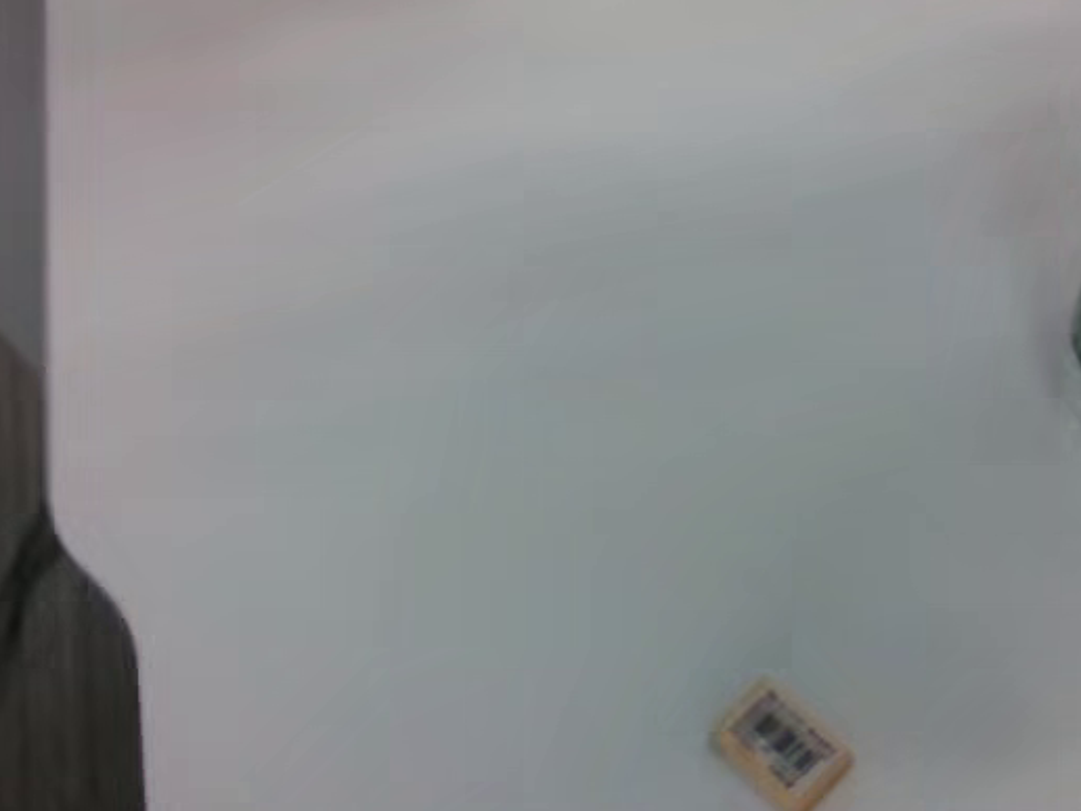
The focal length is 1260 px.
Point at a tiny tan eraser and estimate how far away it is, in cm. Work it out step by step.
Pixel: (776, 742)
Edge pixels: (737, 702), (826, 790)
Span in pixels = √((826 − 737)² + (790 − 702)²) = 125 px
True span ≈ 3.1 cm
Distance from the camera = focal length × true span ÷ span in pixels = 1260 × 3.1 ÷ 125 = 31.2 cm
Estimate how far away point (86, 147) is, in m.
0.46
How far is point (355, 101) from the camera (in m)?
0.46
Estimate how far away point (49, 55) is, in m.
0.48
